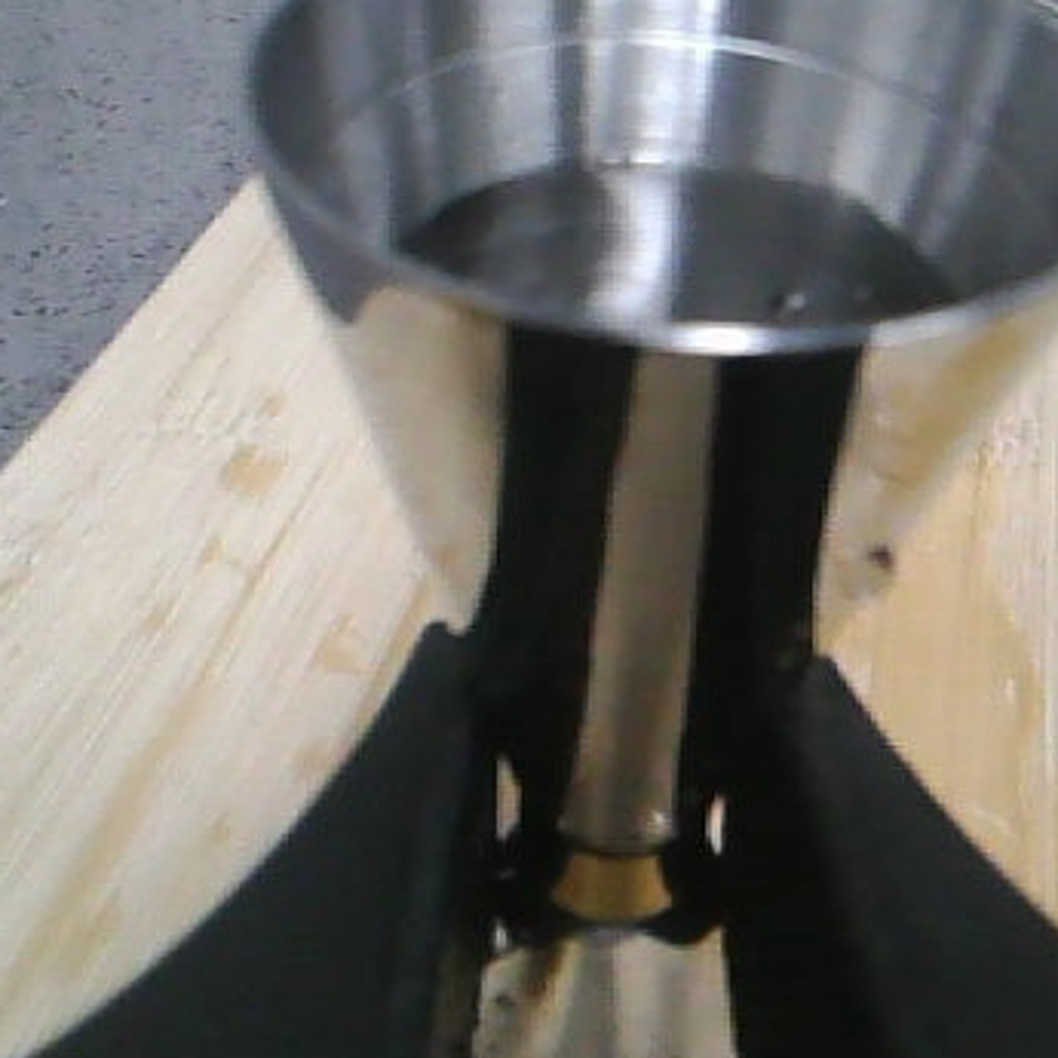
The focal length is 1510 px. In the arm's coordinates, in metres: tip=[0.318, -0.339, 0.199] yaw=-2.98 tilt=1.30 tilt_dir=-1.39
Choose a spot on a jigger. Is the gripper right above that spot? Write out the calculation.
Jigger: pixel (694, 207)
Going straight down, the gripper lands at: (632, 981)
Offset right in the image: about 0.007 m
Offset up in the image: about 0.013 m
Image right, in the arm's axes = (cos(yaw), sin(yaw)) = (cos(-2.98), sin(-2.98)) = (-0.987, -0.161)
Image up, in the arm's axes = (-sin(yaw), cos(yaw)) = (0.161, -0.987)
Move = offset right * image right + offset up * image up = 0.007 * (-0.987, -0.161) + 0.013 * (0.161, -0.987) = (-0.005, -0.014) m
Target = tip + move = (0.318, -0.339) + (-0.005, -0.014) = (0.313, -0.353) m
Distance to move = sqrt((-0.005)^2 + (-0.014)^2) = 0.015 m
Lined up (within 0.02 m)? 0.015 < 0.02, so yes
